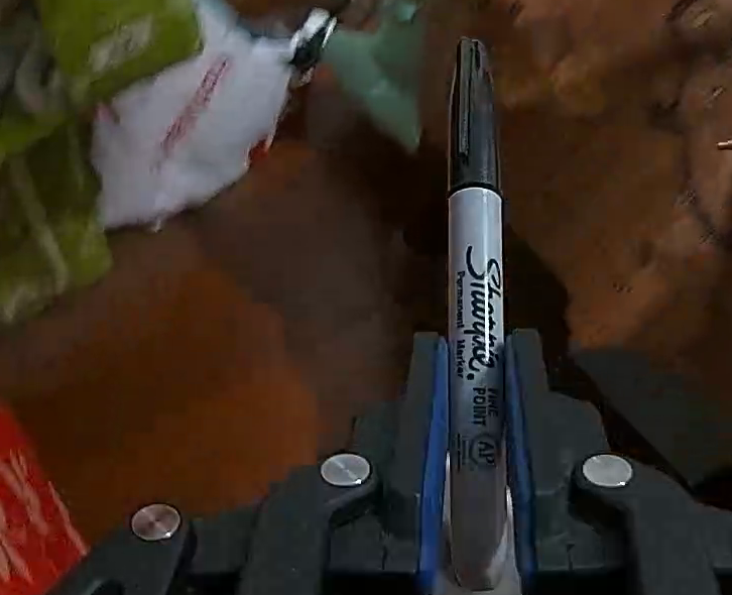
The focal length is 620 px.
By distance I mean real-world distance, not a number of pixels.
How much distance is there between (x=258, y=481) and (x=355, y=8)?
842 millimetres

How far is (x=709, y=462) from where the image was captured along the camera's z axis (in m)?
0.609

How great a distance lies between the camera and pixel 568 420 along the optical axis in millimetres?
93

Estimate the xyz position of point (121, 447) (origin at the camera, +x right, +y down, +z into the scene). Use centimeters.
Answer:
(-27.9, 17.4, 65.0)

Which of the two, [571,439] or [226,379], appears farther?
[226,379]

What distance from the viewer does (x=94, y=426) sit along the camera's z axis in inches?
25.95

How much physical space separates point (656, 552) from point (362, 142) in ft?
2.889

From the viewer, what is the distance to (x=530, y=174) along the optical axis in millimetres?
469

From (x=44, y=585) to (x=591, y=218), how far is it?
49.0 centimetres

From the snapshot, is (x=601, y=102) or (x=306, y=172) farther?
(x=306, y=172)

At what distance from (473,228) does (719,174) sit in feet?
0.886

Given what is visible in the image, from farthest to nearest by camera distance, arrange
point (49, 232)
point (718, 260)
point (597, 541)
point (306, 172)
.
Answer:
point (306, 172) > point (49, 232) > point (718, 260) > point (597, 541)

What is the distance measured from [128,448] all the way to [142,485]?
0.046m

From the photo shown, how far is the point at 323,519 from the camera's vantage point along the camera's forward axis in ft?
0.252

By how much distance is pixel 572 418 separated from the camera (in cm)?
9.3

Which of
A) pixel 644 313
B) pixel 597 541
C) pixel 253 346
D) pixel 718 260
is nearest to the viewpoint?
pixel 597 541

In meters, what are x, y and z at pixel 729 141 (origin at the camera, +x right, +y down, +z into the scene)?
(0.211, -0.087, 0.308)

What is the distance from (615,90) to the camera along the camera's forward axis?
1.248 feet

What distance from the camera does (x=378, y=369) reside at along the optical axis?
722 millimetres

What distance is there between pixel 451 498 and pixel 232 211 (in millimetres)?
750

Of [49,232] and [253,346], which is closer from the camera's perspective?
[49,232]

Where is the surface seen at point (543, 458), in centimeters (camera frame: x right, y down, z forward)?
(2.5, 2.4, 8.5)

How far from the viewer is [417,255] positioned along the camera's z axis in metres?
0.807
